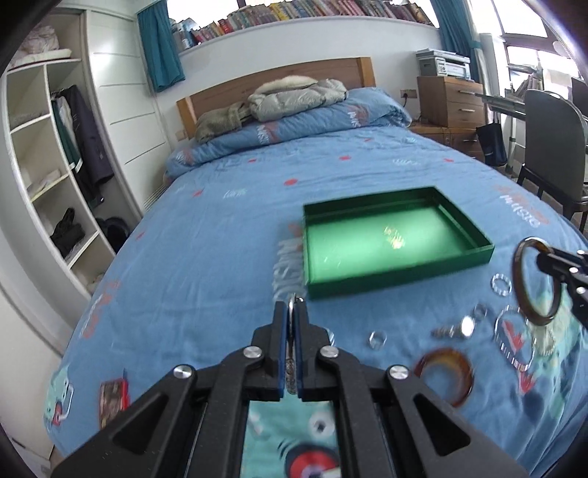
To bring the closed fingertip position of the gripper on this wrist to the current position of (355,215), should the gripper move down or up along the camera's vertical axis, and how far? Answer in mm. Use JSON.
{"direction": "up", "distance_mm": 100}

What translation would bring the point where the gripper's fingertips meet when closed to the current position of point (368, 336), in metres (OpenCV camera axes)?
(0.091, 0.070, 0.112)

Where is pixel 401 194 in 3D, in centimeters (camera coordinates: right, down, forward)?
(23.2, -11.2, 42.4)

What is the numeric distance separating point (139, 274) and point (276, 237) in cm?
35.7

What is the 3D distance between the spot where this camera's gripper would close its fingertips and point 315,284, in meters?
0.154

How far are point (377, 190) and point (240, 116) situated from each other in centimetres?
101.4

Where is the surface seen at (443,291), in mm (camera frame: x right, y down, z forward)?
(206, 58, 252)

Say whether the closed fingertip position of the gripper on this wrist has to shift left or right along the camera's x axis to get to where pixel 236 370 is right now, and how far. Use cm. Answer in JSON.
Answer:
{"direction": "left", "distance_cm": 1.7}

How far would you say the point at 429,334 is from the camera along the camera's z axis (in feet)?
0.713

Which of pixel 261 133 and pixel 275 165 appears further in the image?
pixel 261 133

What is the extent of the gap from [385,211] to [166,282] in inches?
18.46

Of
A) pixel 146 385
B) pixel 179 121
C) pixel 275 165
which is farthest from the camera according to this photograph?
pixel 179 121

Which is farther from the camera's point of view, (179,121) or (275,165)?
(179,121)

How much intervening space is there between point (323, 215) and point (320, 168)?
30.4 centimetres

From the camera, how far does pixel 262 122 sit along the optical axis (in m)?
1.158

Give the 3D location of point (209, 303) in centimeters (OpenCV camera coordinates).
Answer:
(-13.1, 8.9, 33.9)

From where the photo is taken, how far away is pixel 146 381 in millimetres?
244

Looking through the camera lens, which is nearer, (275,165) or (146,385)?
(146,385)

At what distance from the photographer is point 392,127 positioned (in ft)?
3.713

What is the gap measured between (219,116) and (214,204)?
824 mm

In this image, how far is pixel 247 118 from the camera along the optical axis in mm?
1157

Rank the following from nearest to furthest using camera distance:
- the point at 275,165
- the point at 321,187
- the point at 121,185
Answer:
1. the point at 321,187
2. the point at 275,165
3. the point at 121,185

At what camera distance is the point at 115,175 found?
103.5 centimetres

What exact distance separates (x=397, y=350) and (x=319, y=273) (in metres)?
0.163

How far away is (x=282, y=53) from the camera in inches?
48.82

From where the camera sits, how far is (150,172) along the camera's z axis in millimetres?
1346

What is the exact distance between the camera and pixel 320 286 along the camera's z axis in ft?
0.932
